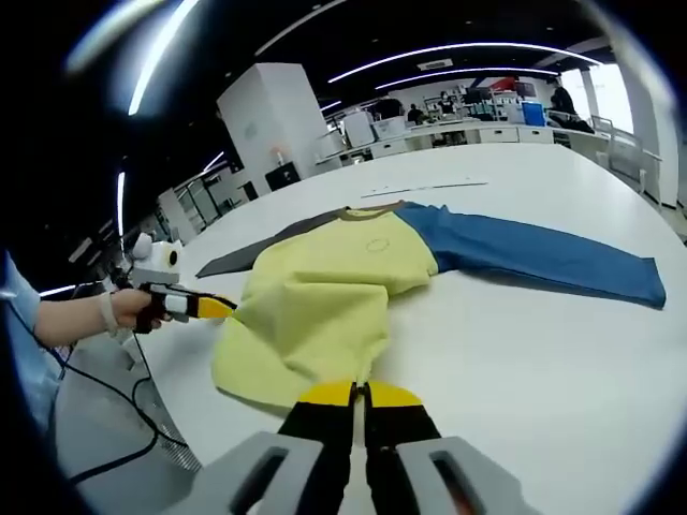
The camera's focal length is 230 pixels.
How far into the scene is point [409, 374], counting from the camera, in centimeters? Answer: 14.9 centimeters
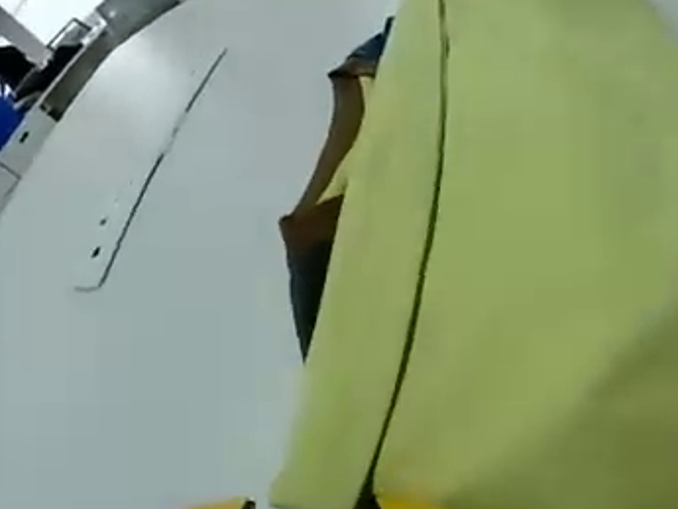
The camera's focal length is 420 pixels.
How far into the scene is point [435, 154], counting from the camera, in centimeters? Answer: 16.9 centimeters
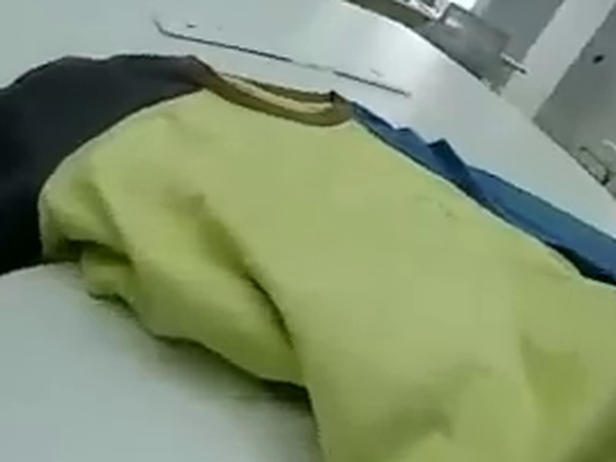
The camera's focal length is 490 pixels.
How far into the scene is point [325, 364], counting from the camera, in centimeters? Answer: 12.8 centimeters
